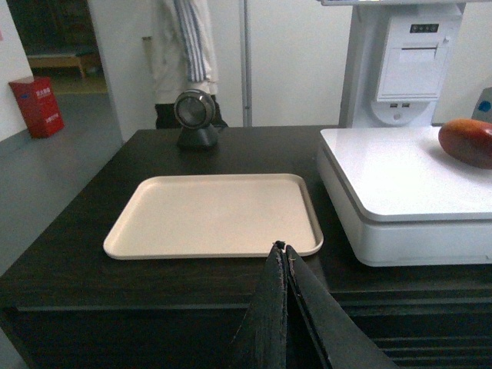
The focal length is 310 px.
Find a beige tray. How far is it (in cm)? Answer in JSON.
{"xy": [188, 215], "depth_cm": 49.6}
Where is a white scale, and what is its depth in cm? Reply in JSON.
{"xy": [419, 222], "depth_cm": 34.5}
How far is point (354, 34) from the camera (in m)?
0.610
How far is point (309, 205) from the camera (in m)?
0.499
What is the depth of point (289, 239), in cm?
43.5
